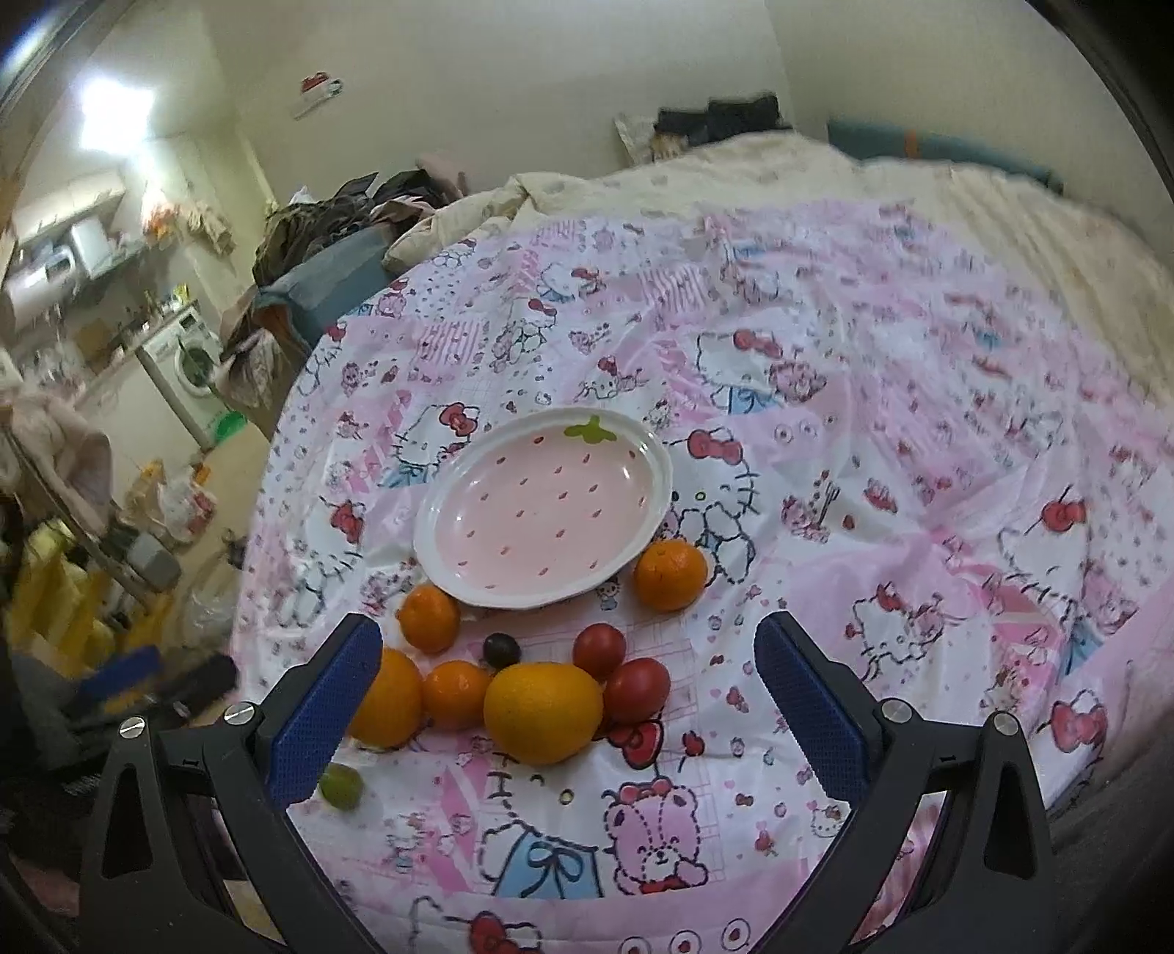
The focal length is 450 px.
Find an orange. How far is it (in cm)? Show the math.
Location: (670, 577)
Edges: (649, 606), (690, 544)
Size in pixels = √((690 − 649)² + (606 − 544)²) = 74 px
True size ≈ 4.3 cm
Distance = focal length × true size / size in pixels = 450 × 4.3 / 74 = 26.1 cm
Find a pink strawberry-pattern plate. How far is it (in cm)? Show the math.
Location: (560, 494)
Edges: (417, 553), (670, 463)
Size in pixels = √((670 − 417)² + (553 − 463)²) = 269 px
True size ≈ 19.5 cm
Distance = focal length × true size / size in pixels = 450 × 19.5 / 269 = 32.6 cm
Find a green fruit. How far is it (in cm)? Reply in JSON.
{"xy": [340, 783], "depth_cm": 19.6}
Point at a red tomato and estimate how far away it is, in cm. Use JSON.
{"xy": [637, 687], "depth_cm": 21.2}
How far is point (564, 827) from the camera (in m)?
0.17
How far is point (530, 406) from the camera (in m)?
0.44
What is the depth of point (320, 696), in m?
0.07
